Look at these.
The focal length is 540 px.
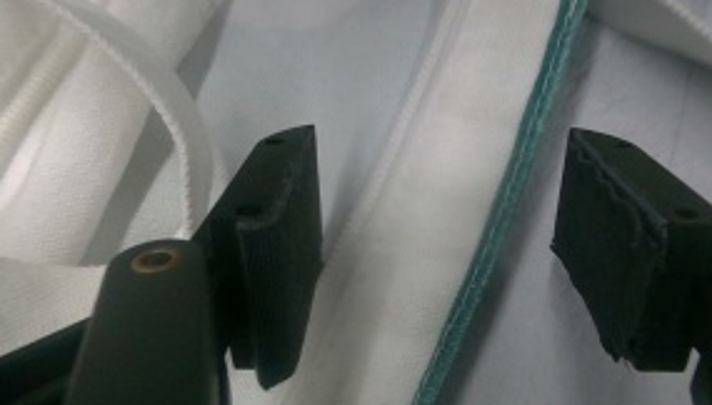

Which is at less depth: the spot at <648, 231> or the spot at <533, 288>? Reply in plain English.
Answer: Closer: the spot at <648, 231>
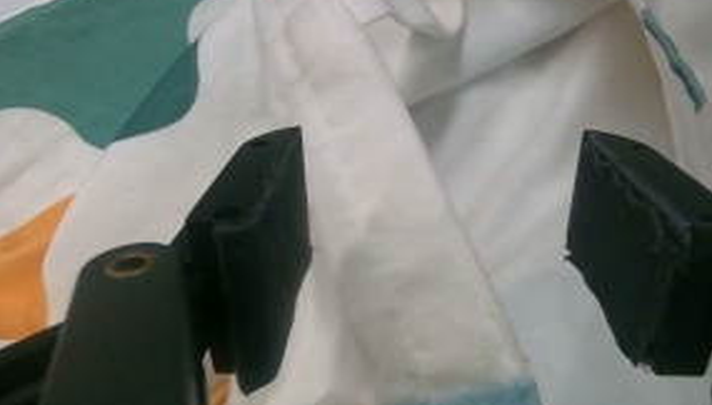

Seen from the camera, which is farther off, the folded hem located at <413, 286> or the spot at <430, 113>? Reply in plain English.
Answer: The more distant is the spot at <430, 113>.
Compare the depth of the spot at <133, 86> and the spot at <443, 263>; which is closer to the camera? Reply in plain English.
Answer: The spot at <443, 263>, by the look of it.
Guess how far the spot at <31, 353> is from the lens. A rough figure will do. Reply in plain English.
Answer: Roughly 8 cm.
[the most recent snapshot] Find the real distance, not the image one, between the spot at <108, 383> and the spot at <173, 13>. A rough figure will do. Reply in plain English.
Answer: Straight line: 24 cm.
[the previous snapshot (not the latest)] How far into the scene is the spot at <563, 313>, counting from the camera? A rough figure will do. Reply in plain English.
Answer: Approximately 11 cm.
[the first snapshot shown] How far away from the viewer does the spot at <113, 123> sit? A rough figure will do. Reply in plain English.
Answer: Estimated at 12 cm.
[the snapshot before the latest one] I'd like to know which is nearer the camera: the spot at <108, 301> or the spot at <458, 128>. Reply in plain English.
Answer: Looks like the spot at <108, 301>.
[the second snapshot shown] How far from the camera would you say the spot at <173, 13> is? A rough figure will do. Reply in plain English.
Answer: It's roughly 27 cm from the lens.
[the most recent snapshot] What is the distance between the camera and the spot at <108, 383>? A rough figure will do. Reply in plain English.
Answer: Maybe 6 cm.
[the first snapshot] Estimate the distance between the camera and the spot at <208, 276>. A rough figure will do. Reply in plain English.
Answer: Approximately 7 cm.
